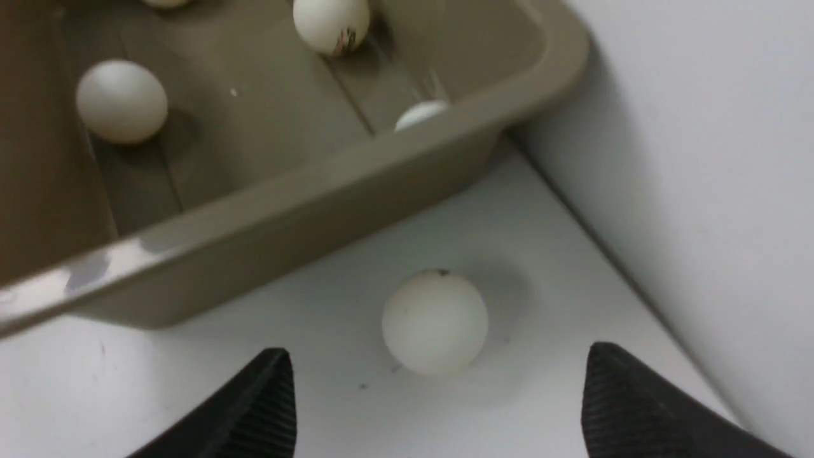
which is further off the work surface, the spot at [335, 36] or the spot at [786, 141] the spot at [786, 141]
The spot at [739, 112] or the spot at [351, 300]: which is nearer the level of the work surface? the spot at [351, 300]
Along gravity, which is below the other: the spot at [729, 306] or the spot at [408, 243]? the spot at [408, 243]
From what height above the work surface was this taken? about 22.2 centimeters
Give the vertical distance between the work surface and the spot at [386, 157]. about 8.8 centimeters
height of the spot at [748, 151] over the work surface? about 9.0 centimeters
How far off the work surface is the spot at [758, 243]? about 6.5 centimeters
